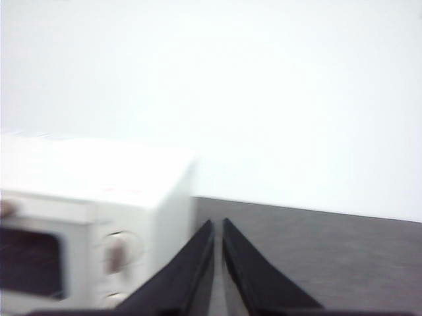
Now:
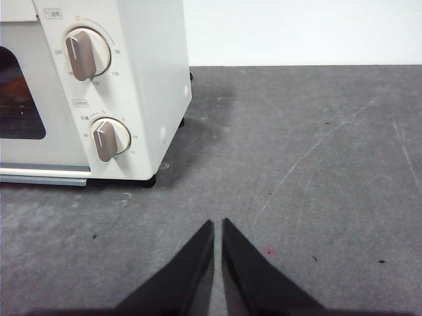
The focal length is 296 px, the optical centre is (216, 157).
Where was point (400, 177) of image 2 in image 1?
out of view
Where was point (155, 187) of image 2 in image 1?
out of view
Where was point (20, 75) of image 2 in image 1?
[60, 252]
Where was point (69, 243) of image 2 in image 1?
out of view
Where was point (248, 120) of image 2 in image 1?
hidden
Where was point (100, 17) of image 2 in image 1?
[136, 231]
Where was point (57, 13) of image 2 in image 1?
[105, 223]
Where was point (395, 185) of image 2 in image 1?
out of view
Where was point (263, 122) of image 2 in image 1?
hidden
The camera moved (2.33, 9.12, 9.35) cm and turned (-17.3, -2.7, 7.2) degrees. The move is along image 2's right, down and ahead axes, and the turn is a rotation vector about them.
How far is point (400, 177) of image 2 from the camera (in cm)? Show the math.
Same point in image 1: out of view, so can't triangulate
Depth ≈ 33.6 cm
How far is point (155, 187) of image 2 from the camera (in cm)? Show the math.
Same point in image 1: out of view, so can't triangulate
Depth ≈ 33.4 cm
